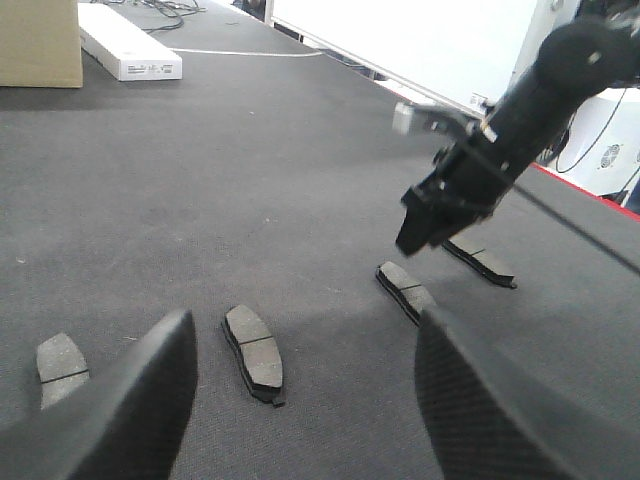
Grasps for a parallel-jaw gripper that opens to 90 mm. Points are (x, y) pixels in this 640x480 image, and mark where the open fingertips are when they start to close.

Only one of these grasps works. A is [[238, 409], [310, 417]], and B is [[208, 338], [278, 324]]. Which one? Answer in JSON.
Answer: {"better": "B", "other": "misses"}

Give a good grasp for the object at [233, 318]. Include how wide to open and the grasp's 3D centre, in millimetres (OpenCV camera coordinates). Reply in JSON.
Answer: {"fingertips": [[224, 357], [283, 344]], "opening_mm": 56, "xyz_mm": [-45, 117, 440]}

